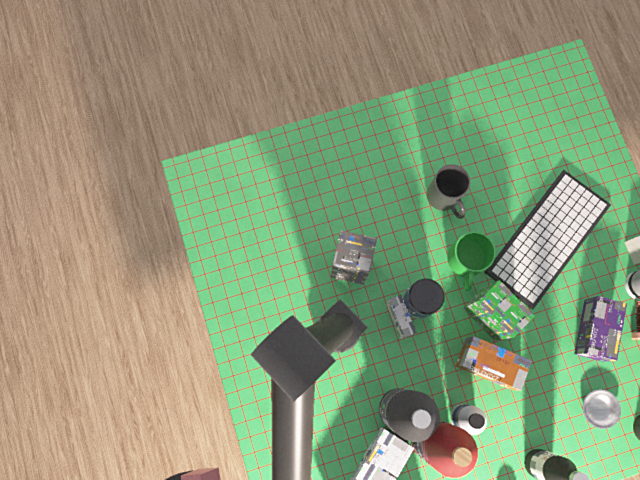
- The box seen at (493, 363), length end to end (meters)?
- That's around 0.14 metres.
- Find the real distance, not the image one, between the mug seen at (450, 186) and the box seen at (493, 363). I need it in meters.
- approx 0.41 metres
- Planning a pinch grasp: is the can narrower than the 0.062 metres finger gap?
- nope
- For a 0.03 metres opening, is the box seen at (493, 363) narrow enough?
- nope
